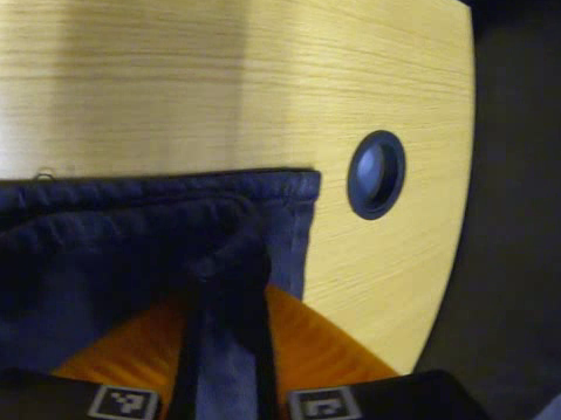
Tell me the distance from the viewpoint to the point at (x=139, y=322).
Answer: About 0.113 m from the camera.
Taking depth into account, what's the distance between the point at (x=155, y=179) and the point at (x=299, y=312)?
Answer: I'd say 0.076 m.
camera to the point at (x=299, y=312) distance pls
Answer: Depth: 0.127 m.
